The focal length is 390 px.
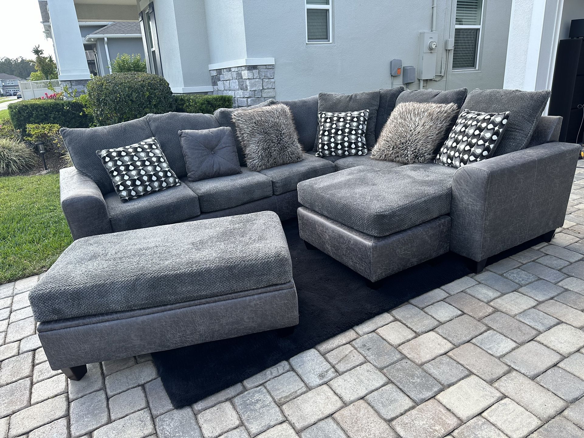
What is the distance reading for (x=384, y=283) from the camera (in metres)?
2.57

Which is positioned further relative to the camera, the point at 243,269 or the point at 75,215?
the point at 75,215

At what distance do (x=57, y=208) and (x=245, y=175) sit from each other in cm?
257

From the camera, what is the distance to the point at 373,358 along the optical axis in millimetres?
1933

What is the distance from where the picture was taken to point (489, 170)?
2.36 m

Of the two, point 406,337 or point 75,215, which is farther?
point 75,215

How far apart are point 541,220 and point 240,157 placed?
8.72 ft

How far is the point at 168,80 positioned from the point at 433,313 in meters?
8.33

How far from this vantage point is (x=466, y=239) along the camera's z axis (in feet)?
8.43

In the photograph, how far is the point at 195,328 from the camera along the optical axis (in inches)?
75.7

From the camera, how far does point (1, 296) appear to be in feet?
9.25

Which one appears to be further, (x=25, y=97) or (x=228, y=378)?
(x=25, y=97)

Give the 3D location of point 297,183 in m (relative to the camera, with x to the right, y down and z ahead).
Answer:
(0.05, -0.34, 3.65)

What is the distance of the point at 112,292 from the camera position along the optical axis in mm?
1796

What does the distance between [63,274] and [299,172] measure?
7.34 ft

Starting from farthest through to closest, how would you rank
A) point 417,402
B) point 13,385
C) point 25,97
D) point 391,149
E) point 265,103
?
point 25,97
point 265,103
point 391,149
point 13,385
point 417,402

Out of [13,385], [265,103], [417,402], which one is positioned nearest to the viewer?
[417,402]

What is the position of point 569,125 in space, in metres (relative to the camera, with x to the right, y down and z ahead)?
(4.03, -1.35, 5.61)

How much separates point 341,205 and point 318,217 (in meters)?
0.31

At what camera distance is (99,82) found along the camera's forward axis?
6176 millimetres

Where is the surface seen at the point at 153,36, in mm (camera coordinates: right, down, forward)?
(-3351, -4401, 9336)

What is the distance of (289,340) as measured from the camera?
6.92ft

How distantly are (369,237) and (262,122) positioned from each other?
1.90 meters
